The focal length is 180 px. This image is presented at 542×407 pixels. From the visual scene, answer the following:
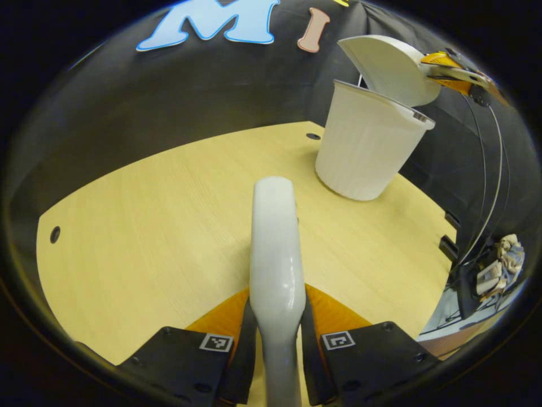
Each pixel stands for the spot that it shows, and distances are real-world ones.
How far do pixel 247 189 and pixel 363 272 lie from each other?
30.5 centimetres

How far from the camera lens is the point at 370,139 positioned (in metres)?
0.278

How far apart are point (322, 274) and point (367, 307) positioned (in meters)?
0.108

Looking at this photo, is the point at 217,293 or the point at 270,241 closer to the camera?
the point at 270,241

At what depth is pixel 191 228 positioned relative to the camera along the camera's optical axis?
0.302 m

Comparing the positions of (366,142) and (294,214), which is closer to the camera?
(294,214)

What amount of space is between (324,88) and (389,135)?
2.398ft

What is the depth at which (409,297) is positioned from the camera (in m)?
0.228

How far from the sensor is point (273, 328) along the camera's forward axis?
9.2cm

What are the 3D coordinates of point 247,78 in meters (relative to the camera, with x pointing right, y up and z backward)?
(-0.081, 0.472, -0.464)

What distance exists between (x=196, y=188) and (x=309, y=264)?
11.53 inches

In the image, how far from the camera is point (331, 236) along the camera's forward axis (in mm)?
325

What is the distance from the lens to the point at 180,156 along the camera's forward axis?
1.514 ft

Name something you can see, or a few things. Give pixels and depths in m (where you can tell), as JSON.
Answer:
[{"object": "white broom handle", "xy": [275, 249], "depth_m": 0.127}, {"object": "white garbage bin", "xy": [366, 147], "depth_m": 0.295}, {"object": "wooden desktop", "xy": [140, 226], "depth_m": 0.282}, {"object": "white dustpan", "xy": [388, 68]}]

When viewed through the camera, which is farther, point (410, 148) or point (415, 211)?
point (415, 211)

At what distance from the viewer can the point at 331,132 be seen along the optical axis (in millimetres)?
349

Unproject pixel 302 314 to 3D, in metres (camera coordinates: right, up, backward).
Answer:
(0.021, -0.086, -0.101)

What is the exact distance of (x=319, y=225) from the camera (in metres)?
0.340
